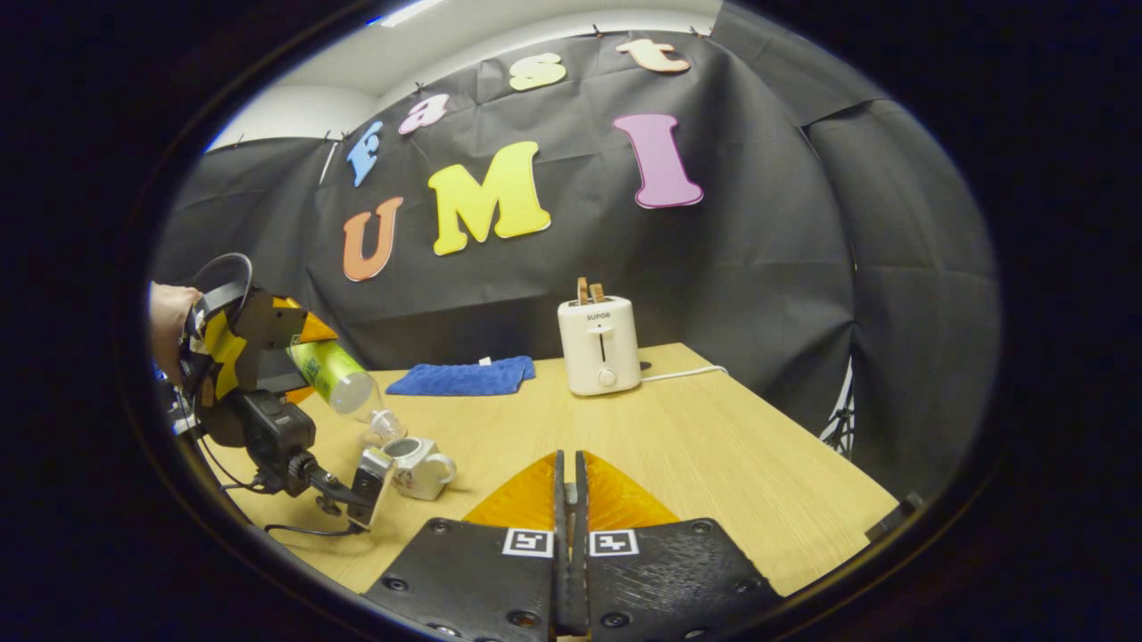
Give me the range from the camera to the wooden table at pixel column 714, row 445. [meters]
roughly 0.258 meters
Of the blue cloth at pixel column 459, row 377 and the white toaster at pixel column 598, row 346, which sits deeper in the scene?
the blue cloth
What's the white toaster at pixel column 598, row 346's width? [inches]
roughly 4.7 inches
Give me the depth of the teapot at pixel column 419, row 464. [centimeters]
roughly 20.3 centimeters
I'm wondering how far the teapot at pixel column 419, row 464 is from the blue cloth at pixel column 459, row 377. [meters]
roughly 0.409 meters
